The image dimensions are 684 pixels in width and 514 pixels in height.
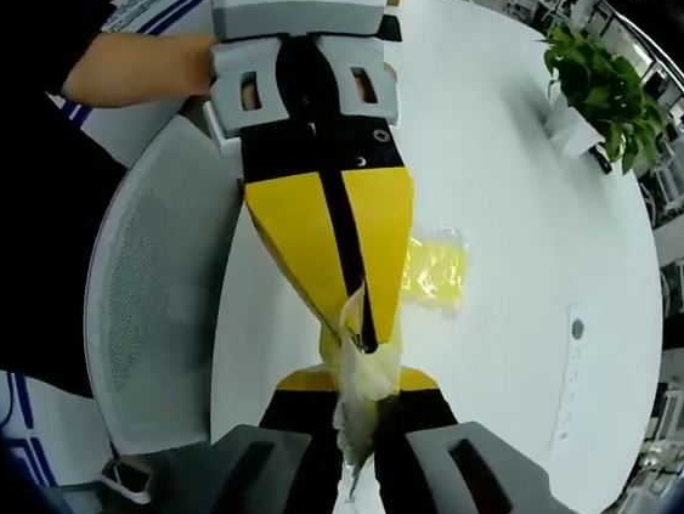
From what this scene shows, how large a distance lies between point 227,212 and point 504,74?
2.649ft

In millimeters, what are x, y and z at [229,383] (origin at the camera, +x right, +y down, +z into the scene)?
(-157, 174, 299)

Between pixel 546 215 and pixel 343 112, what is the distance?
0.476 m

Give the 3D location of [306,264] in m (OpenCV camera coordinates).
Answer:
(-0.009, 0.002, 0.064)

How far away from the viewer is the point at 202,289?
330 mm

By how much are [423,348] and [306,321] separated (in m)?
0.157

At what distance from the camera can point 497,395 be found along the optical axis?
0.285m

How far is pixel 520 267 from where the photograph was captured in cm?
33.8

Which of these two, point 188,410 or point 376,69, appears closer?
point 376,69

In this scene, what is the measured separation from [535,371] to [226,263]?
0.515m

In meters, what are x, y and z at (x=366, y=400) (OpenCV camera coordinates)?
(0.007, 0.044, 0.069)

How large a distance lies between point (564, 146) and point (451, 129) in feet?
1.023

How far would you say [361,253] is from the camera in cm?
6.5

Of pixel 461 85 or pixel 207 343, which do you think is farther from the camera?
pixel 461 85

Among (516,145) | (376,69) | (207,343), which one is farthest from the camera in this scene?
(516,145)

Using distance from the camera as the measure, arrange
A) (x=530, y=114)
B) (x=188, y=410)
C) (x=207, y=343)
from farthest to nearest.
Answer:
1. (x=530, y=114)
2. (x=207, y=343)
3. (x=188, y=410)

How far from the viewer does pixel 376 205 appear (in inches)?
2.66

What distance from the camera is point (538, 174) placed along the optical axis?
1.279ft

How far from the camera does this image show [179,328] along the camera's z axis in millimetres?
289

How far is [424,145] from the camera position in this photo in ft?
1.316

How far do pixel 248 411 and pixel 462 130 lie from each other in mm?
594

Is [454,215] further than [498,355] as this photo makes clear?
Yes

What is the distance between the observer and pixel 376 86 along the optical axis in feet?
0.271
